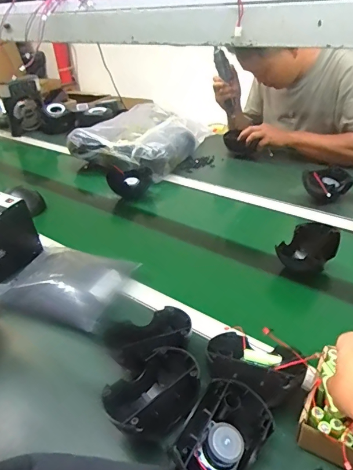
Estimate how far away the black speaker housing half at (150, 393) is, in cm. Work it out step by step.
Opposite edges: (112, 423), (196, 362)
Actual span ≈ 14.1 cm
Span in pixels = √((196 - 112)² + (423 - 362)²) = 104 px
Focal length ≈ 380 px
Distance from the camera = focal length · actual span / span in pixels = 380 · 14.1 / 104 = 51.5 cm
